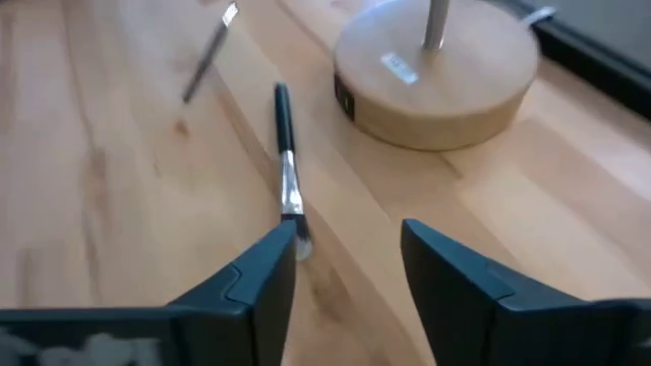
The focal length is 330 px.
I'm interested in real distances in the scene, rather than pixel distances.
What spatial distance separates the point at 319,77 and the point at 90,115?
0.199 m

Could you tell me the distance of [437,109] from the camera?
199 mm

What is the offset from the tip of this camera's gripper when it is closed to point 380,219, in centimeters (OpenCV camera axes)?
(2.2, 0.4, 8.3)

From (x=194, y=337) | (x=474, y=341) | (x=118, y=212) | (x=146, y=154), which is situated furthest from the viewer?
(x=146, y=154)

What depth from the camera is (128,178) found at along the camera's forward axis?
0.238 meters

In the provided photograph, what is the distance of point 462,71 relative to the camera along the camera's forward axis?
21.3 centimetres

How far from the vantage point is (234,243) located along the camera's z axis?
7.67 inches

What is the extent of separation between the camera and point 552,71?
249mm

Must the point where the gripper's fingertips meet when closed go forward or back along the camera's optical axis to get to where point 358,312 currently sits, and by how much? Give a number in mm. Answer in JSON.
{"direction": "forward", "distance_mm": 48}

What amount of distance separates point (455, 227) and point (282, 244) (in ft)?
0.444

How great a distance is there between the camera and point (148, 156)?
0.248 metres

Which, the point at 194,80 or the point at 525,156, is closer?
the point at 525,156

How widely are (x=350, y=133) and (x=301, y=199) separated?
6.3 centimetres

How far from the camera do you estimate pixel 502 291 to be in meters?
0.062

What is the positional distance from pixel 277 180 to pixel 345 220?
0.056 metres

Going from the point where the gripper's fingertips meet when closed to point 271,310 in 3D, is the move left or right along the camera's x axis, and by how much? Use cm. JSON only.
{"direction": "left", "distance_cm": 2.2}

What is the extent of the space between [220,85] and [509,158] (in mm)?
229

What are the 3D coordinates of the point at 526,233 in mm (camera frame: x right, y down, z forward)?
(113, 30, 183)

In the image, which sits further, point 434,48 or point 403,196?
point 434,48

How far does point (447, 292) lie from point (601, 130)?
21.6cm

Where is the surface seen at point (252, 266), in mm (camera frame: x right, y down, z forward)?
(-16, 19, 72)

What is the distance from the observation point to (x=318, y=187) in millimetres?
211

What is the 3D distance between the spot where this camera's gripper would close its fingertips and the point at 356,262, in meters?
0.072

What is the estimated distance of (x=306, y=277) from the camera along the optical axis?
17.7 centimetres

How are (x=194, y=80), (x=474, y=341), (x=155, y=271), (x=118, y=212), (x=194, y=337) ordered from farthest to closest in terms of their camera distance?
1. (x=194, y=80)
2. (x=118, y=212)
3. (x=155, y=271)
4. (x=474, y=341)
5. (x=194, y=337)

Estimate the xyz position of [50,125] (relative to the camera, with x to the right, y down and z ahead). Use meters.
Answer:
(-0.233, -0.046, 0.279)

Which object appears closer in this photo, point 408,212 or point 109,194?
point 408,212
